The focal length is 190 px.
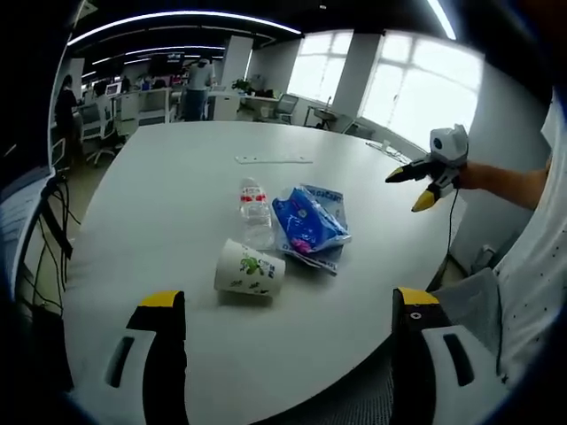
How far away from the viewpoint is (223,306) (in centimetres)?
21.5

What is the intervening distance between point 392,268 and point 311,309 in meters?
0.213

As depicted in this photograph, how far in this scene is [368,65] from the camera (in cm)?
217.0

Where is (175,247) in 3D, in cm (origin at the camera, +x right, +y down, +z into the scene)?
(-18.8, 6.2, 26.5)

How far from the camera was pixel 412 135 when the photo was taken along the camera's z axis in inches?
79.66

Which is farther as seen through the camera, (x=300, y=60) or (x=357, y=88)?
(x=300, y=60)

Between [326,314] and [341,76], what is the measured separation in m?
3.700

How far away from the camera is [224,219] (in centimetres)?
34.8

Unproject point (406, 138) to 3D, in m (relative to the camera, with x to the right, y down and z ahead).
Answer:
(1.654, -1.013, 2.115)

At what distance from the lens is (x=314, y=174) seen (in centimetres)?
60.9

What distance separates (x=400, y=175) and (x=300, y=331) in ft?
1.143

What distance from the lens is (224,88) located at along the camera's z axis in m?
3.532

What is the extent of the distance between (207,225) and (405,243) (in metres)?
0.475

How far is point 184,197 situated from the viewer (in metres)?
0.366

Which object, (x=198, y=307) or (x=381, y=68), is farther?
(x=381, y=68)

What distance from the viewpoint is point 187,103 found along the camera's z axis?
2.106 metres

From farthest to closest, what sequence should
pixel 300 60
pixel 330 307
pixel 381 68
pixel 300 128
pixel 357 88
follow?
pixel 300 60
pixel 357 88
pixel 381 68
pixel 300 128
pixel 330 307
